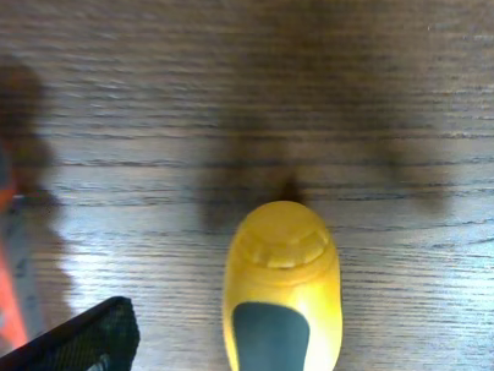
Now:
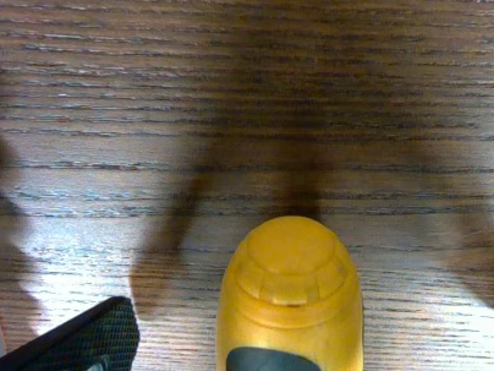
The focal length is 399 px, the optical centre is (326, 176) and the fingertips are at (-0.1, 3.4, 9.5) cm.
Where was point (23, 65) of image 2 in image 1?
[64, 82]
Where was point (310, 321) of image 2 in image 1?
[297, 280]
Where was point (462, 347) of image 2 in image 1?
[430, 313]
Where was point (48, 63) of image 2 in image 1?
[84, 80]
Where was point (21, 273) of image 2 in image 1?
[58, 254]
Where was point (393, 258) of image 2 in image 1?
[369, 237]
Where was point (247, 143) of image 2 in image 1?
[246, 143]
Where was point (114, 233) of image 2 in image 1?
[136, 218]
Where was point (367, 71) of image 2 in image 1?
[342, 84]
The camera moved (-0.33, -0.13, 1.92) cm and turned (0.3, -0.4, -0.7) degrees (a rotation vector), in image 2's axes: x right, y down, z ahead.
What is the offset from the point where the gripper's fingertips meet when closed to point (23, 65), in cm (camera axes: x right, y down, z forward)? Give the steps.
Match in image 1: (64, 82)
Lens distortion: small
With the camera's turn undone = (64, 82) rotated by (-0.3, 0.4, 0.7) degrees = (69, 81)
Shift in x = 69 − 23 = 46 px
Pixels from centre = 69 − 326 = -257 px
Depth = (focal length × move right − pixels from centre × move ahead) / shift = (399 × (-0.33) − (-257) × 1.92) / 46 = (-131.67 − (-493.44)) / 46 = 361.77 / 46 = 7.9 cm
Right of the camera = (x − centre x) × depth / focal length = (23 − 326) × 7.9 / 399 = -6.0 cm
Down from the camera = (y − centre y) × depth / focal length = (65 − 176) × 7.9 / 399 = -2.2 cm
From the fingertips = (right, down, depth) − fingertips = (-6.0, -2.2, 7.9) − (-0.1, 3.4, 9.5) = (-5.9, -5.6, -1.6) cm
Is that point where the fingertips would close? no
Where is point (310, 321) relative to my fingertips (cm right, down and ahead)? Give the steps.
Match in image 1: (297, 280)
Lens distortion: small
With the camera's turn undone = (297, 280) rotated by (-0.3, 0.4, 0.7) degrees = (298, 282)
Shift in y = 282 − 321 = -39 px
Pixels from centre = 282 − 176 = 106 px
Depth = (focal length × move down − pixels from centre × move ahead) / shift = (399 × (-0.13) − 106 × 1.92) / (-39) = (-51.87 − 203.52) / (-39) = -255.39 / (-39) = 6.5 cm
Right of the camera = (x − centre x) × depth / focal length = (310 − 326) × 6.5 / 399 = -0.3 cm
Down from the camera = (y − centre y) × depth / focal length = (321 − 176) × 6.5 / 399 = 2.4 cm
From the fingertips = (right, down, depth) − fingertips = (-0.3, 2.4, 6.5) − (-0.1, 3.4, 9.5) = (-0.2, -1.0, -3.0) cm
Is that point where the fingertips would close? no
